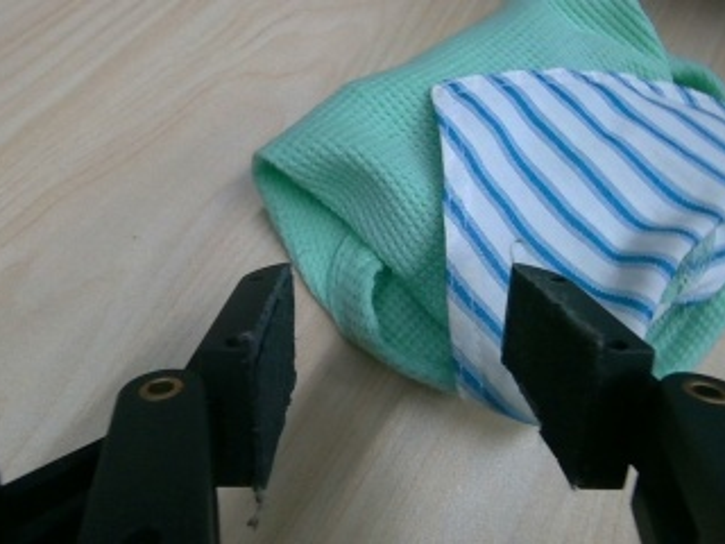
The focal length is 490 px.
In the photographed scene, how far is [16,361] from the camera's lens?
0.412 ft

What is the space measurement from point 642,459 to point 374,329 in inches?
2.95

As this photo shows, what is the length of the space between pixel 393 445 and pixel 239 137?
10.7 cm

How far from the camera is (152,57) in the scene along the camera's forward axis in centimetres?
16.5

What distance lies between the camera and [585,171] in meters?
0.144

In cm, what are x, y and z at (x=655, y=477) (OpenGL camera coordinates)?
(3.9, -2.7, -6.5)

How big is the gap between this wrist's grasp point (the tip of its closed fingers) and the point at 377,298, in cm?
3.0

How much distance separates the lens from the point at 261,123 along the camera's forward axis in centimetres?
16.4

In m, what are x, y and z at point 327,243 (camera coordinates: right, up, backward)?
(-0.010, 0.008, -0.145)

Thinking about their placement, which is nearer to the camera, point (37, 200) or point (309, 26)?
point (37, 200)

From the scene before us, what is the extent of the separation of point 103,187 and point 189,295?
0.043m

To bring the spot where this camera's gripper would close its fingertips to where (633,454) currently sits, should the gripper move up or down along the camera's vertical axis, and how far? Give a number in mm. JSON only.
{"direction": "down", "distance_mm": 20}

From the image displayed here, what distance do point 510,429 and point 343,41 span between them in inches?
5.76

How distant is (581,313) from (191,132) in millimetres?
131

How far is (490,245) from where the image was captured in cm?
12.3

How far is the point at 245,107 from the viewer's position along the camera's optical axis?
165mm

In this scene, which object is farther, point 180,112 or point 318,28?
point 318,28

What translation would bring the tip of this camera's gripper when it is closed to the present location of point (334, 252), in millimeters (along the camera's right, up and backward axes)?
(-17, 13, -31)

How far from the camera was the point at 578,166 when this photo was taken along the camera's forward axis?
14.4cm

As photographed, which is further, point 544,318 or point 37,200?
point 37,200

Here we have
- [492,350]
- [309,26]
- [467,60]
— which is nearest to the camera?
[492,350]

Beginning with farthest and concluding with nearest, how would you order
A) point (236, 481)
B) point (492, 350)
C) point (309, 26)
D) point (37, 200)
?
point (309, 26) > point (37, 200) > point (492, 350) > point (236, 481)

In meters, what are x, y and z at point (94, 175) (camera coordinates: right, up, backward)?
(-0.081, 0.029, -0.147)

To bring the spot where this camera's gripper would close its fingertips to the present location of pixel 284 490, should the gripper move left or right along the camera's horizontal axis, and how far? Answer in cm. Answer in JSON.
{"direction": "left", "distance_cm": 2.9}

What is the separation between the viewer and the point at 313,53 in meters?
0.178

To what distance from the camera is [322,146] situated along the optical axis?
0.139 meters

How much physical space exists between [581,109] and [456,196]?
6.5cm
